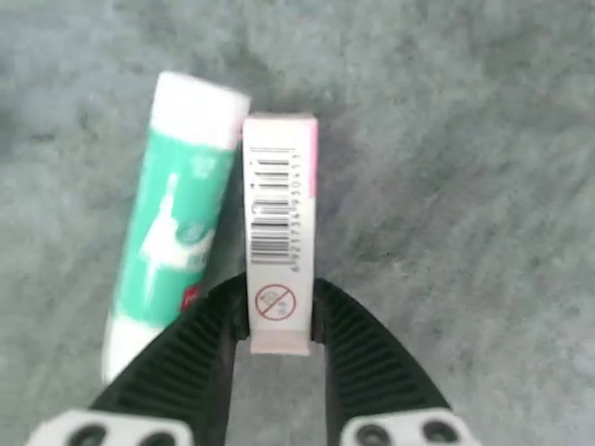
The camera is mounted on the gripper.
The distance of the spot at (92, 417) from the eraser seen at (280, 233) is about 5.3 cm.
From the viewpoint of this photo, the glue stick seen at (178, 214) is 9.9 cm away.
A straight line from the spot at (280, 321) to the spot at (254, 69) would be 6.7 cm long.
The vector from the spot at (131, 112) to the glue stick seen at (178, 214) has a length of 3.2 cm.
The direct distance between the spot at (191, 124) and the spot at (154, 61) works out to 2.5 cm.
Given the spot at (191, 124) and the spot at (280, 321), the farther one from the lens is the spot at (280, 321).
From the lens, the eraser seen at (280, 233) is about 10.3 cm away.
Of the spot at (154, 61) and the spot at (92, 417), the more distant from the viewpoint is the spot at (154, 61).
